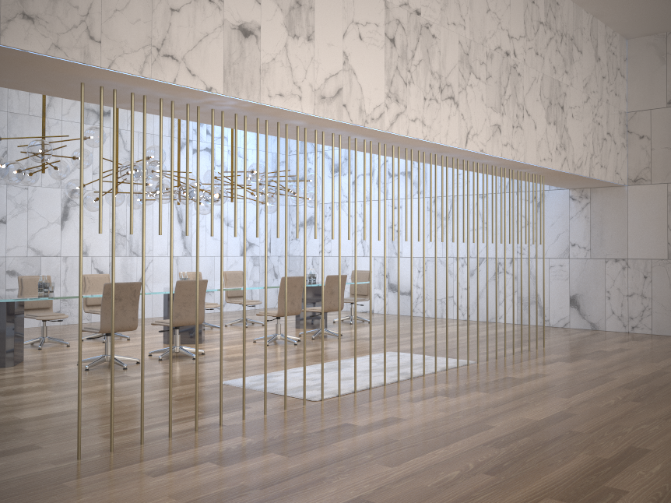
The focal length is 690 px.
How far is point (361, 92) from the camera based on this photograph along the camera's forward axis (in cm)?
628

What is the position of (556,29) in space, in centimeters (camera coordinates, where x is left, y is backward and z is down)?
(-306, -963, -308)

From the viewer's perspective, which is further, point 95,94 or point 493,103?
point 493,103

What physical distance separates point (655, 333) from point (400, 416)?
7.60 m

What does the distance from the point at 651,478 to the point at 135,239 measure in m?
11.3

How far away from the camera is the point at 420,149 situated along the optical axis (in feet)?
25.3

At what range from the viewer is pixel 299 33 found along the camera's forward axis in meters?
5.64

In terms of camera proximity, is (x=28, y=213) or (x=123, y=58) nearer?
(x=123, y=58)

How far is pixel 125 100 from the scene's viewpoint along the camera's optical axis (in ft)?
17.1

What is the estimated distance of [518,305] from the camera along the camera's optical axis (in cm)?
1318

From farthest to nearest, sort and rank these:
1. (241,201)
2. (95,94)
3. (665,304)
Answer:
(241,201) → (665,304) → (95,94)

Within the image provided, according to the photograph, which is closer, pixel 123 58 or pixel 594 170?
pixel 123 58

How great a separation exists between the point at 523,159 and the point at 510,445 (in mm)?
4823

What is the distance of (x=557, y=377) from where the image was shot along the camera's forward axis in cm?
760

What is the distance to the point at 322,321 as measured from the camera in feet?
20.6

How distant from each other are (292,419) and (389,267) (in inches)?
381

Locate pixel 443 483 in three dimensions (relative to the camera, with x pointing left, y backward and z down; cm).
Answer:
(-63, -408, 135)

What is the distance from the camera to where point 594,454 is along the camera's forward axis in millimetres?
4706

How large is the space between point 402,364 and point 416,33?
3772mm

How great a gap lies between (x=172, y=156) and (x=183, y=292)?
12.6ft

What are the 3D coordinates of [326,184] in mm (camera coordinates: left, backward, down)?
(213, -16265, -1590)

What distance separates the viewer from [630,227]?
11872 mm

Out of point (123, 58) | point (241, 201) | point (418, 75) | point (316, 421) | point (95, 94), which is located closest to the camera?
point (123, 58)
